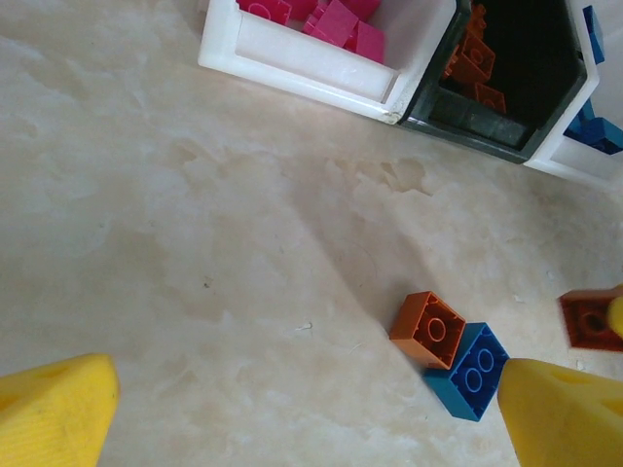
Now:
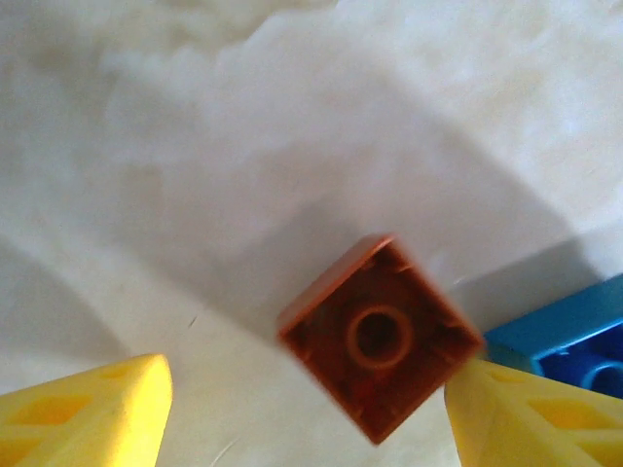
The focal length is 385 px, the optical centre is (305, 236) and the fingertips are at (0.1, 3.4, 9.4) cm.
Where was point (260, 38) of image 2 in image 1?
[408, 194]
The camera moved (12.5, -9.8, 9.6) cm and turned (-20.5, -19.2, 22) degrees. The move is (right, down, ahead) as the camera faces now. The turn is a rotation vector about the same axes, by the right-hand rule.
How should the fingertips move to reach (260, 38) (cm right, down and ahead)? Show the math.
Same point in image 1: (408, 194)
Lens distortion: small
Without the rotation = (408, 194) rotated by (20.5, 19.2, -22) degrees = (528, -57)
Shift in x = 528 - 260 = 268 px
Pixels from centre = 528 - 305 = 223 px
Depth = (focal length × move right - pixels from centre × move ahead) / shift = (385 × 12.5 - 223 × 9.6) / 268 = (4812.5 - 2140.8) / 268 = 2671.7 / 268 = 10.0 cm
Right of the camera = (x - centre x) × depth / focal length = (260 - 305) × 10.0 / 385 = -1.2 cm
Down from the camera = (y - centre y) × depth / focal length = (38 - 236) × 10.0 / 385 = -5.1 cm
Offset = (right, down, depth) - fingertips = (-1.2, -5.1, 10.0) - (0.1, 3.4, 9.4) = (-1.3, -8.5, 0.6) cm
Would the fingertips close on that exact spot? no
